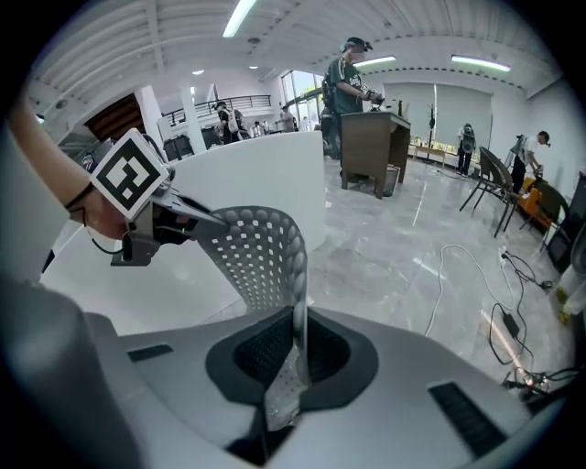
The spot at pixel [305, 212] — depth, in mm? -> Approximately 609 millimeters
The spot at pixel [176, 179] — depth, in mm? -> Approximately 268 millimeters
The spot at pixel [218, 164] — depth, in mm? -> Approximately 318 millimeters
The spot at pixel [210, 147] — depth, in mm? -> Approximately 2321 millimeters
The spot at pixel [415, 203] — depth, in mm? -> Approximately 1034 millimeters
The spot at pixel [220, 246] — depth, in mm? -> Approximately 211 millimeters
